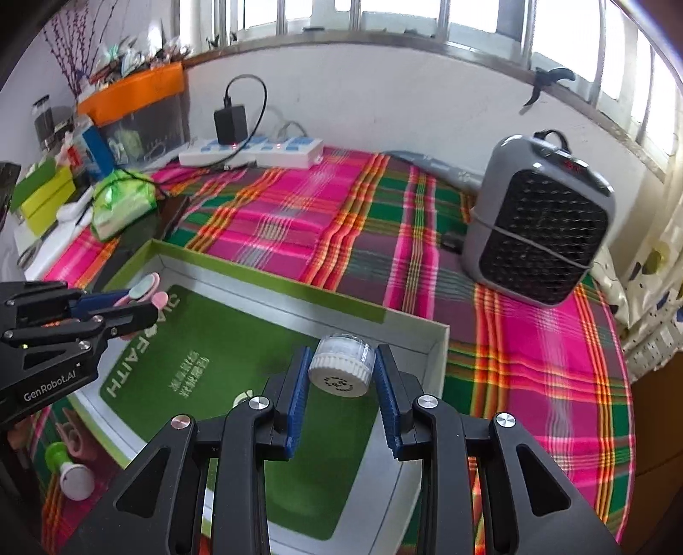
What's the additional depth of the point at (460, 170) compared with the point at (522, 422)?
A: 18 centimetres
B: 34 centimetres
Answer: A
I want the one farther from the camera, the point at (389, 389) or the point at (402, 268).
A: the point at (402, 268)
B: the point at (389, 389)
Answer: A
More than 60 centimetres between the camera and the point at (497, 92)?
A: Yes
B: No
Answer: B
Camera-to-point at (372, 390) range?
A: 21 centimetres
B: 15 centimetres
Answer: B
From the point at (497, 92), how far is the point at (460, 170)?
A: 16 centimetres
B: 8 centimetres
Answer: A
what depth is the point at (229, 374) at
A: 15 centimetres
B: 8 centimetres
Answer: A
